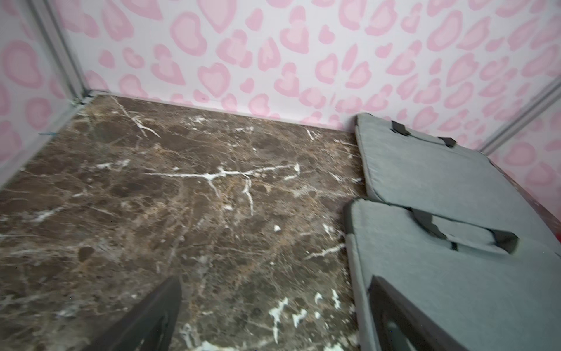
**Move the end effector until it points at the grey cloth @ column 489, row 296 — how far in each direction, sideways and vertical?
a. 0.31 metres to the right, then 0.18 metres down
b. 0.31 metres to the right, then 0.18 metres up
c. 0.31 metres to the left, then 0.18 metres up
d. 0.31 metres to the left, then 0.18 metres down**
a.

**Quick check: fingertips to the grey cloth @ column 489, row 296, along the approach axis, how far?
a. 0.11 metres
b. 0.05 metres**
a.

